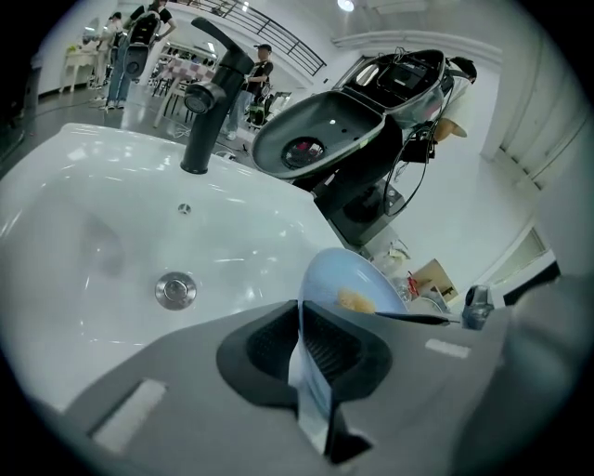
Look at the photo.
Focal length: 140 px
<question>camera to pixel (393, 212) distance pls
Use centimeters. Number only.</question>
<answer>143</answer>
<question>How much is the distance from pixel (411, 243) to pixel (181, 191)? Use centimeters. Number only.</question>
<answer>232</answer>
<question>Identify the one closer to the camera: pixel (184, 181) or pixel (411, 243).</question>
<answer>pixel (184, 181)</answer>
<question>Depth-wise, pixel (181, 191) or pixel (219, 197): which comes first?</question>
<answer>pixel (181, 191)</answer>
